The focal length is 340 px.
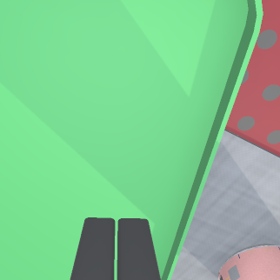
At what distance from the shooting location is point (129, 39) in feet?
0.435

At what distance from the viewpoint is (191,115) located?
0.154 metres

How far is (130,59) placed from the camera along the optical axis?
0.451ft

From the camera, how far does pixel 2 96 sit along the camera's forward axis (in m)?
0.142

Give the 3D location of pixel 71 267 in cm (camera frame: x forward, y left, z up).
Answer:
(21.2, 4.3, -8.1)

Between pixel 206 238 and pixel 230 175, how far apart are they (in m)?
0.050

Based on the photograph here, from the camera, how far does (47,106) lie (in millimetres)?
146

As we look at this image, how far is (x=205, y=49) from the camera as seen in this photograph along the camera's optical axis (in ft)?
0.451

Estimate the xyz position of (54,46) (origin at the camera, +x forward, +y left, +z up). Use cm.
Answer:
(13.2, 3.4, 3.7)

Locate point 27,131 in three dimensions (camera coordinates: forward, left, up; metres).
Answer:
(0.153, 0.052, 0.004)

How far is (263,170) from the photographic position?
180 mm

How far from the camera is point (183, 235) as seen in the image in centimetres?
18.7

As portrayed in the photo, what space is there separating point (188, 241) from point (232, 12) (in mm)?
135

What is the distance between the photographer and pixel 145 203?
0.603ft

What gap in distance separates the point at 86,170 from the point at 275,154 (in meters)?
0.096
